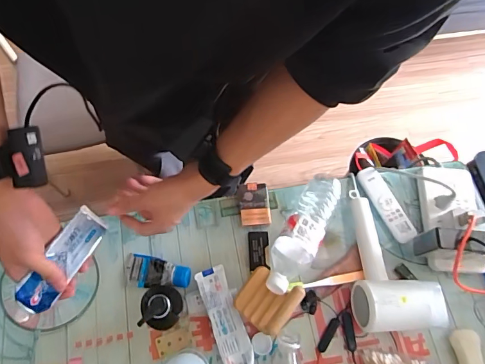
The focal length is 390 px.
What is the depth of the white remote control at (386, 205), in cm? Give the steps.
Opposite edges: (363, 169), (410, 241)
True span across the view ≈ 15.7 cm
Span in pixels = √((410 - 363)² + (241 - 169)²) = 86 px
Depth = focal length × true span / span in pixels = 390 × 15.7 / 86 = 71.2 cm
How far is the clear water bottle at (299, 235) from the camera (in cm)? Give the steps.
Opposite edges: (335, 178), (271, 291)
True span across the view ≈ 21.8 cm
Span in pixels = √((335 - 271)² + (291 - 178)²) = 130 px
Depth = focal length × true span / span in pixels = 390 × 21.8 / 130 = 65.4 cm
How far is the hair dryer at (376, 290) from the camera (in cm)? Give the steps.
Opposite edges: (356, 185), (363, 332)
True span across the view ≈ 24.9 cm
Span in pixels = √((363 - 356)² + (332 - 185)²) = 147 px
Depth = focal length × true span / span in pixels = 390 × 24.9 / 147 = 66.1 cm
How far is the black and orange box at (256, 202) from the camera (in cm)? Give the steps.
Opposite edges: (254, 182), (254, 226)
True span across the view ≈ 8.1 cm
Span in pixels = 226 - 182 = 44 px
Depth = focal length × true span / span in pixels = 390 × 8.1 / 44 = 71.8 cm
